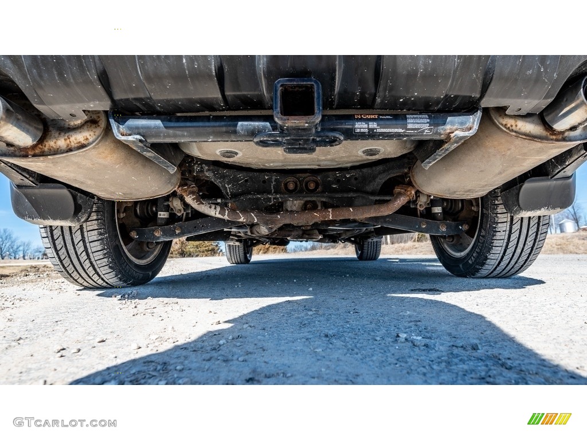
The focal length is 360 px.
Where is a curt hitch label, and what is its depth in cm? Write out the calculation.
Position in the image: (392, 124)
Endpoints: (353, 124), (433, 124)
Apparent size = 433 - 353 = 80 px
Physical size ≈ 18.2 cm
Distance from the camera = focal length * physical size / apparent size = 360 * 18.2 / 80 = 81.9 cm
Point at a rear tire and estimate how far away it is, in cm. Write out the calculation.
Position in the image: (102, 251)
Endpoints: (41, 238), (164, 263)
Apparent size = sqrt((164 - 41)^2 + (263 - 238)^2) = 126 px
Physical size ≈ 47.6 cm
Distance from the camera = focal length * physical size / apparent size = 360 * 47.6 / 126 = 136.0 cm
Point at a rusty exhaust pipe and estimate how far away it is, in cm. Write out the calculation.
Position in the image: (297, 216)
Endpoints: (191, 205), (413, 197)
Apparent size = sqrt((413 - 191)^2 + (205 - 197)^2) = 222 px
Physical size ≈ 78.0 cm
Distance from the camera = focal length * physical size / apparent size = 360 * 78.0 / 222 = 126.5 cm
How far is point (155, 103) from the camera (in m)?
0.795
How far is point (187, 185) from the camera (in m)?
1.245
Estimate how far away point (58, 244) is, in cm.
136.3
